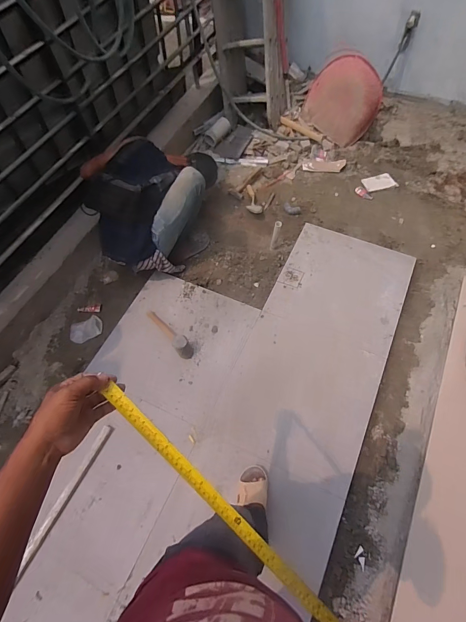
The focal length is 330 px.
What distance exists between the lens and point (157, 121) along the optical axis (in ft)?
6.90

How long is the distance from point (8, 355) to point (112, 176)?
0.88 metres

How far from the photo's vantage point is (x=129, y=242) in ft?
4.80

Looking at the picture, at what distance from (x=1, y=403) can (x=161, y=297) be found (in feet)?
2.57

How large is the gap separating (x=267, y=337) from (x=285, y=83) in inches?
62.31

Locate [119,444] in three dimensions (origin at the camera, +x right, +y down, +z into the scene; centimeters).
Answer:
(-42.9, 51.4, 127.9)

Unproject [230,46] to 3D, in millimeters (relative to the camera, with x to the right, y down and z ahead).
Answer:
(-6, -1515, 1930)

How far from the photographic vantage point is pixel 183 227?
149.0 centimetres

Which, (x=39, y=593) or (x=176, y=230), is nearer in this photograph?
(x=39, y=593)

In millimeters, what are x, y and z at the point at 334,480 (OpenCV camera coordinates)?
(373, 621, 1180)

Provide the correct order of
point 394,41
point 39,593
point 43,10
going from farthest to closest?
point 394,41, point 43,10, point 39,593

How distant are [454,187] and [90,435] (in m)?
2.22

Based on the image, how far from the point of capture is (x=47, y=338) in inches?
61.02

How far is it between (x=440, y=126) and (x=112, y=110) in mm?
1897

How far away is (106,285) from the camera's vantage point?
1689 millimetres

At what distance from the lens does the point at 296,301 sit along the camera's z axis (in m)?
1.54

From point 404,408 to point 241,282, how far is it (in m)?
0.92

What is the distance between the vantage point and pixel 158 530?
116.5 centimetres

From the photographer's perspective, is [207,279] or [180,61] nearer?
[207,279]

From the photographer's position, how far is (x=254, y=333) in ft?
4.90

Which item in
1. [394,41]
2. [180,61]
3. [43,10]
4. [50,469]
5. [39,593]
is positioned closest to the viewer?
[50,469]

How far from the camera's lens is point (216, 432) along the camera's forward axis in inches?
51.36

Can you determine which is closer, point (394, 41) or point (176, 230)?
point (176, 230)
